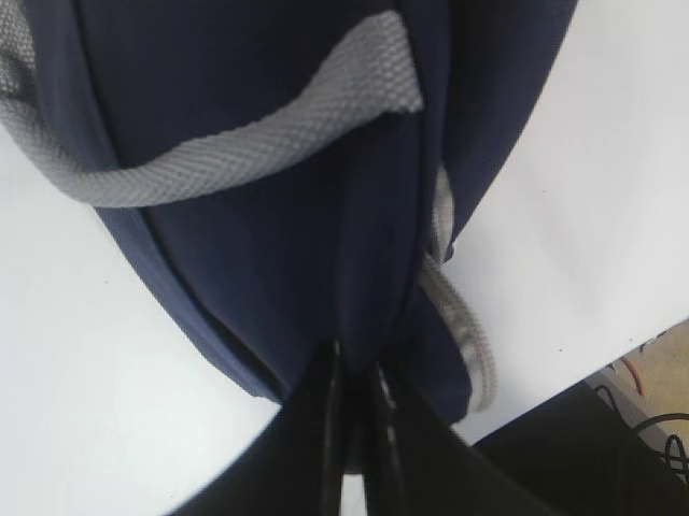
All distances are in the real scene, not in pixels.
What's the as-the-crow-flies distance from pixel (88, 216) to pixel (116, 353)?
78 mm

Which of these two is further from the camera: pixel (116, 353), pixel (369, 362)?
pixel (116, 353)

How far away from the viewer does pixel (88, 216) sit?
297 mm

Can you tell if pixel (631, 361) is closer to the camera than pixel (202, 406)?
no

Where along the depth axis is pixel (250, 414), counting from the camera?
311 mm

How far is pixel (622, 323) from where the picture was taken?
338 mm

